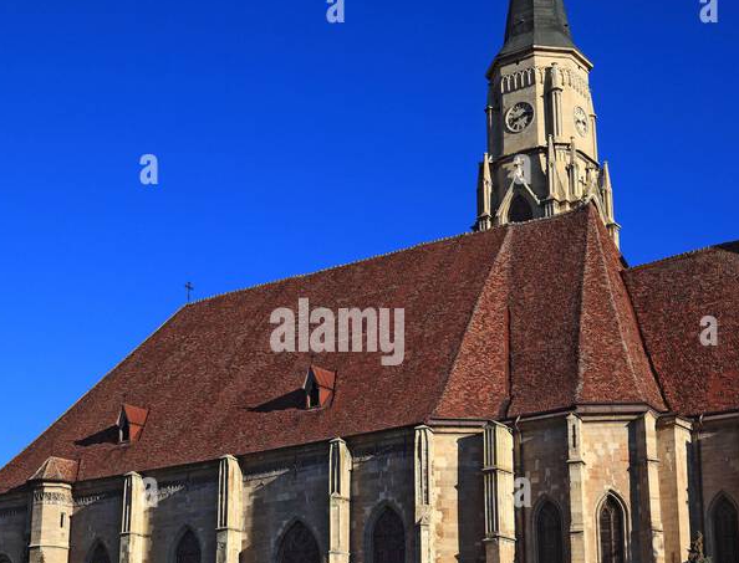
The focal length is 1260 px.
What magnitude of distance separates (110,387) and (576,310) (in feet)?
74.9

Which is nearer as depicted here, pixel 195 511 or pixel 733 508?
pixel 733 508

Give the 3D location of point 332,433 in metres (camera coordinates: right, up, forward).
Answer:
(-1.30, -5.36, 44.12)

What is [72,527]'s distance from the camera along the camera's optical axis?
49.3 metres

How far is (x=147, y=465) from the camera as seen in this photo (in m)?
48.2

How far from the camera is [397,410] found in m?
43.1

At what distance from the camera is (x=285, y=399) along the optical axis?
47690mm

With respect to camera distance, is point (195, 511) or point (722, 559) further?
point (195, 511)

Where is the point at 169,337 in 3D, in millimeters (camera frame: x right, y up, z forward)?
(-9051, -2545, 56747)

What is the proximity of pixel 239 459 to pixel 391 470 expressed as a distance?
661cm

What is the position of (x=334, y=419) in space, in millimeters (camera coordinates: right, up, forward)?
(-1271, -4948, 44753)

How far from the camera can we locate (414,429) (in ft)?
135

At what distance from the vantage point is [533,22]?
66.8m

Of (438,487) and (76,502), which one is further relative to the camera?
(76,502)

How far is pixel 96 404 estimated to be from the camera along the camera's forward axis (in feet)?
181

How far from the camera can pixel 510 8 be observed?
69.0 m

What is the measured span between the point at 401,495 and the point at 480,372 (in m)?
5.16

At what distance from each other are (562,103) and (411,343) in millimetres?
22381

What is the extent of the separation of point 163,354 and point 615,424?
23176mm

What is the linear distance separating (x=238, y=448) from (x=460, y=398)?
9093 millimetres

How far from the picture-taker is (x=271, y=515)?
4452 cm
